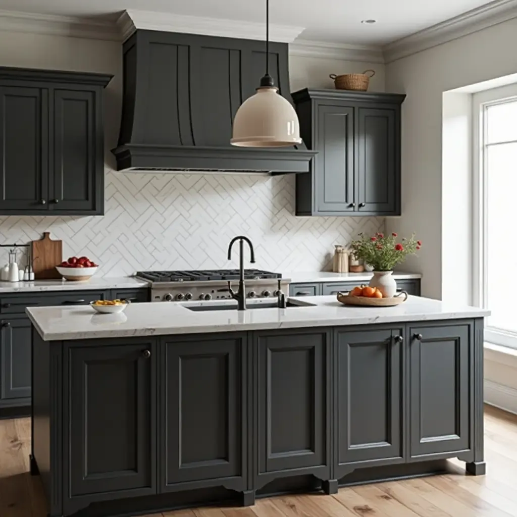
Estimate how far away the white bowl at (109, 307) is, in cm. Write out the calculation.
Edge pixels: (90, 304), (127, 303)
True size ≈ 18.9 cm
Size in the image = √((127 − 90)² + (304 − 303)²) = 37 px
Focal length ≈ 760 px
Distance from the camera = focal length × true size / size in the image = 760 × 18.9 / 37 = 388.2 cm
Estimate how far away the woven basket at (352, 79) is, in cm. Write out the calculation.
Edge pixels: (330, 78), (375, 73)
True size ≈ 39.2 cm
Size in the image = √((375 − 330)² + (78 − 73)²) = 45 px
Distance from the camera = focal length × true size / size in the image = 760 × 39.2 / 45 = 662.0 cm
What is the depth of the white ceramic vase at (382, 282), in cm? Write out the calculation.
Edge pixels: (369, 284), (396, 284)
True size ≈ 15.5 cm
Size in the image = 396 − 369 = 27 px
Distance from the camera = focal length × true size / size in the image = 760 × 15.5 / 27 = 436.3 cm
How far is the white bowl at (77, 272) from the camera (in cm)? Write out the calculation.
Edge pixels: (55, 267), (97, 268)
True size ≈ 31.6 cm
Size in the image = √((97 − 55)² + (268 − 267)²) = 42 px
Distance from the camera = focal length × true size / size in the image = 760 × 31.6 / 42 = 571.8 cm
